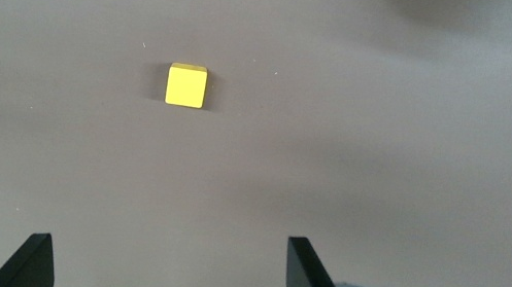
| the yellow block est. width | 4.9 cm |
| distance from camera to the yellow block | 52.6 cm |
